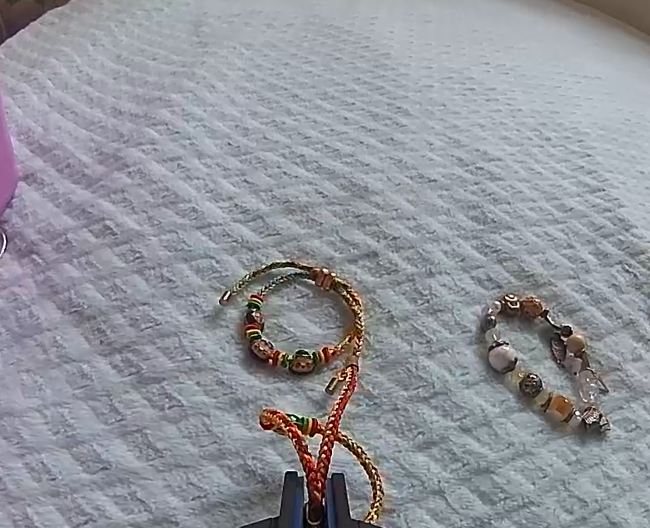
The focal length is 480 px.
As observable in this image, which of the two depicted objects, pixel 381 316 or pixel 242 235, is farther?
pixel 242 235

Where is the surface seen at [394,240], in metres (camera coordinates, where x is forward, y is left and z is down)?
(0.240, -0.035, -0.012)

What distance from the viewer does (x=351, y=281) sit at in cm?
22.0

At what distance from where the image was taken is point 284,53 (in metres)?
0.376

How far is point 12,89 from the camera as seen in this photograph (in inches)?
12.76

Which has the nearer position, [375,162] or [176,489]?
[176,489]

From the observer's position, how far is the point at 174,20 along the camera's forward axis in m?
0.423

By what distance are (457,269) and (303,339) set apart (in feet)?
0.292

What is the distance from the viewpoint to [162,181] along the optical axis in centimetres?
25.2

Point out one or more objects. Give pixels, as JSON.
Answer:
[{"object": "braided cord bracelet", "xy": [330, 445]}]

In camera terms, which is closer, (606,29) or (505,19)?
(505,19)

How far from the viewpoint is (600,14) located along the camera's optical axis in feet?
2.550

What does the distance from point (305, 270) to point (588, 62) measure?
0.526 m

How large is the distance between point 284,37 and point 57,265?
295 millimetres

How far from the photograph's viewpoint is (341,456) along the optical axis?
16.7 centimetres

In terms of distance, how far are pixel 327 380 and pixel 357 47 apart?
0.323 metres

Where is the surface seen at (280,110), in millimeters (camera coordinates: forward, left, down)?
(311, 29, -104)

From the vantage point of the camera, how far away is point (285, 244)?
0.756 feet
